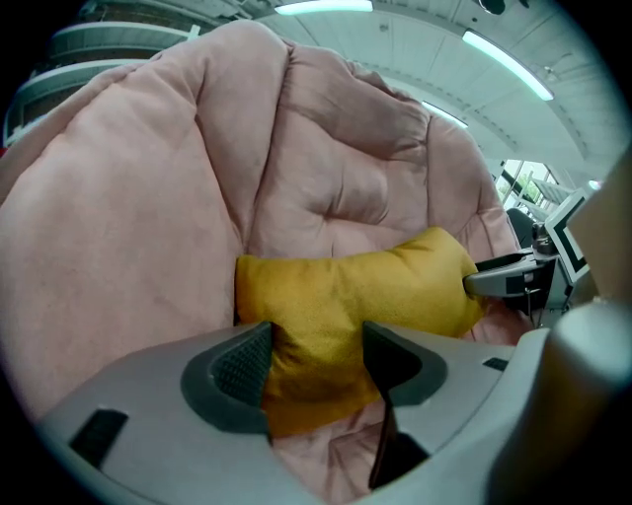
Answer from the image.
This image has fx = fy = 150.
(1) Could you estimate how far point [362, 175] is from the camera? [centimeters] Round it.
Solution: 24 centimeters
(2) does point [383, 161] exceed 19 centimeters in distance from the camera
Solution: yep
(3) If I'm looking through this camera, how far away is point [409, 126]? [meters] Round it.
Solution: 0.23 meters
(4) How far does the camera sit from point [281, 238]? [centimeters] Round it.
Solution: 19 centimeters
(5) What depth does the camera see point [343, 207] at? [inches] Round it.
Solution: 10 inches
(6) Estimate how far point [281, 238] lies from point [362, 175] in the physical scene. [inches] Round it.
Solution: 7 inches
